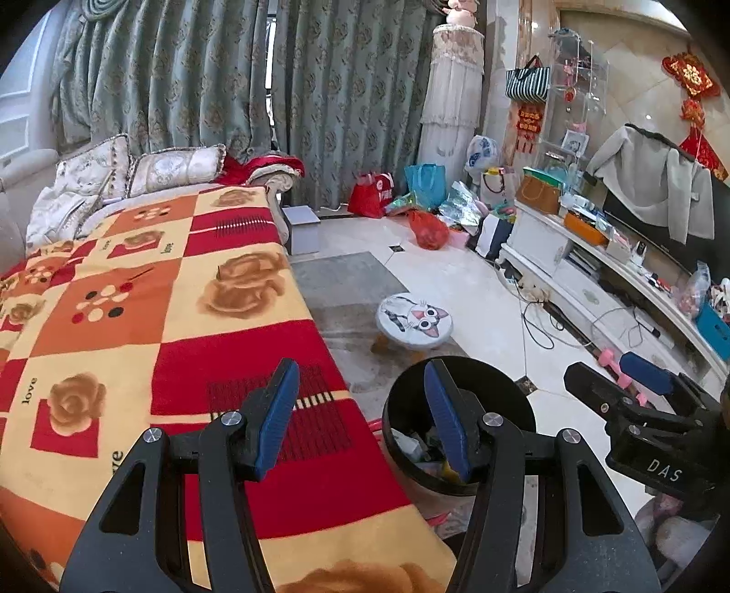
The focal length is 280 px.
So how far away from us is the point at 193,127 in this picture?
=> 4.4 feet
Give the depth of the point at 360,157 relative to the camera.
=> 6.9 feet
Quick one: the point at 451,288 nearer the lens than the point at 456,518? (yes/no)
=> no
I need the actual distance from the point at 343,283 to the point at 193,127, not the on-screen one.
=> 4.7 feet
Estimate the distance between the camera and the point at 300,245.
=> 5.0 feet
Work out how far the point at 300,245 is from the point at 451,288.
=> 2.8 feet
Depth reading at the point at 343,283?
=> 4.5 feet
